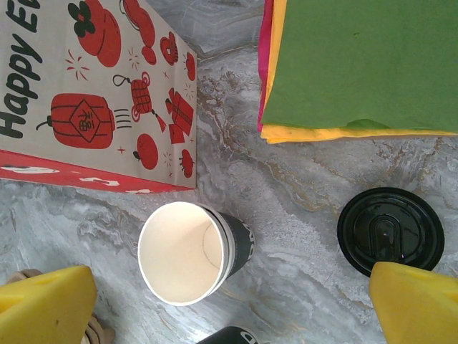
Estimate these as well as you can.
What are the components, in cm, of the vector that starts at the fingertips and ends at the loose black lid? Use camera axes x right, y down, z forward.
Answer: 15.9, 2.4, 18.5
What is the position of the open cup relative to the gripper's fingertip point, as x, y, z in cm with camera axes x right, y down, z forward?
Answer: -4.9, 5.5, 22.6
